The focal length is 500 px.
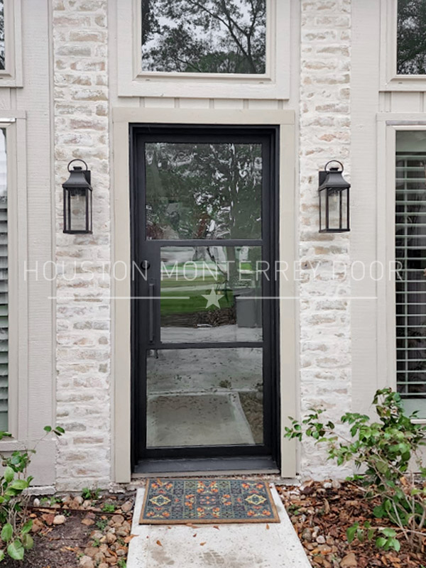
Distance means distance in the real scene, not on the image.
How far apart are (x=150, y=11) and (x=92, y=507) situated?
3.28 meters

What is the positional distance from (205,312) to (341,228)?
110cm

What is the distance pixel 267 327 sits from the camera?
3.61 metres

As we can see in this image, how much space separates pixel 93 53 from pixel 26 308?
1721mm

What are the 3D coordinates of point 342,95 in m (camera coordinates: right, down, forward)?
(0.87, -1.27, 3.40)

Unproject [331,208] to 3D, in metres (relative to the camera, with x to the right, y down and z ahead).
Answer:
(0.79, -0.50, 3.36)

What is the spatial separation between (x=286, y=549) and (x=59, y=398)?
1.69 metres

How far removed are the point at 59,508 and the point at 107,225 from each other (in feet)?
6.03

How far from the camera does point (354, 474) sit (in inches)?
128

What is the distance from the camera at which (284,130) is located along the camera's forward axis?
339 centimetres

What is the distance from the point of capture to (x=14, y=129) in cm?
328

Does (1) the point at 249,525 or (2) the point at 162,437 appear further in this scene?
(2) the point at 162,437

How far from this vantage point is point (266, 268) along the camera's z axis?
359 centimetres

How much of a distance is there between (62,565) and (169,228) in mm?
2121

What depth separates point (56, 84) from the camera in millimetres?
3281

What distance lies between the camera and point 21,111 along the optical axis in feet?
10.7

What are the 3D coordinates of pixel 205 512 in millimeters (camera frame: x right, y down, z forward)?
(-45, 1386, 3047)

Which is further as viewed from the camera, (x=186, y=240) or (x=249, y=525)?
(x=186, y=240)

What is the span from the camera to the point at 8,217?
10.8ft

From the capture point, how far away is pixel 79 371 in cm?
334
